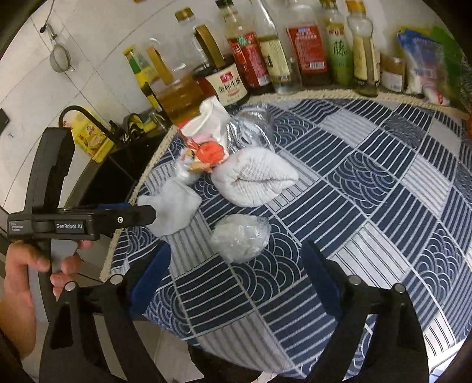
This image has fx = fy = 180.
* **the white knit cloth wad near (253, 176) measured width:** 8 centimeters
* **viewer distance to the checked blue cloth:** 15 centimeters
